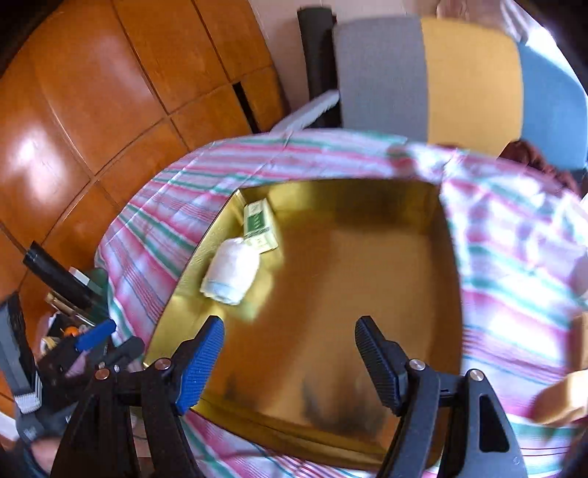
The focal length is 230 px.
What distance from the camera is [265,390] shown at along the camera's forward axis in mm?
187

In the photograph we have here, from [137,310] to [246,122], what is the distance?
42.28 inches

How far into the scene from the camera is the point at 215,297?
244mm

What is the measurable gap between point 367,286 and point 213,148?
633mm

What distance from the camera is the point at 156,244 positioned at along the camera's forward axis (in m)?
0.40

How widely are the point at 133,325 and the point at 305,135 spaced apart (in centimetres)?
50.0

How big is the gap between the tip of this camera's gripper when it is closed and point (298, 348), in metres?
0.09

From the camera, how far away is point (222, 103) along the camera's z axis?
866 mm

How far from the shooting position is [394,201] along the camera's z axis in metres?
0.25

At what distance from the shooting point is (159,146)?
0.72 m

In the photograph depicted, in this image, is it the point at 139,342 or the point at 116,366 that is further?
the point at 139,342

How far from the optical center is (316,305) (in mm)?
227

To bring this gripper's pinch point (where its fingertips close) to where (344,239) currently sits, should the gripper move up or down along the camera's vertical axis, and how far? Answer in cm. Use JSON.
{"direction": "up", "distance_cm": 5.8}

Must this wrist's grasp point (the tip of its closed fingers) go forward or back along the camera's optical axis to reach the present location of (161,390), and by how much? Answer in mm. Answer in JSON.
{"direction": "back", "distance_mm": 71}

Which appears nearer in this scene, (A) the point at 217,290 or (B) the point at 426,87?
(A) the point at 217,290

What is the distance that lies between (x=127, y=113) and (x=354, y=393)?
3.259 ft

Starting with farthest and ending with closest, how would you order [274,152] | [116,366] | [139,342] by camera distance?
[274,152], [139,342], [116,366]

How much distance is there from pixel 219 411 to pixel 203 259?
179 millimetres

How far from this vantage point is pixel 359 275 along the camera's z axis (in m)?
0.23

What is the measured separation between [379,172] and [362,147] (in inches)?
3.41

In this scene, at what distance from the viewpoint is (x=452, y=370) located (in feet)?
0.37

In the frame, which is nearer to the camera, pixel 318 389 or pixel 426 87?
pixel 318 389

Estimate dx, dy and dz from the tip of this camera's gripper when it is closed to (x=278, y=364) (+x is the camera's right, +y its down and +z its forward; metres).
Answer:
(-0.011, 0.067, 0.071)

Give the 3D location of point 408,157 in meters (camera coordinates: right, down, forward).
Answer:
(0.194, -0.161, 0.306)

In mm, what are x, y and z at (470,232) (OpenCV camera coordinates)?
(232, -31, 219)

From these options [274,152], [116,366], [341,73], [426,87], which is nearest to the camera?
[116,366]

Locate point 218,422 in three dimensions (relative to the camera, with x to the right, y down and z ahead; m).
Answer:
(-0.053, 0.124, 0.129)
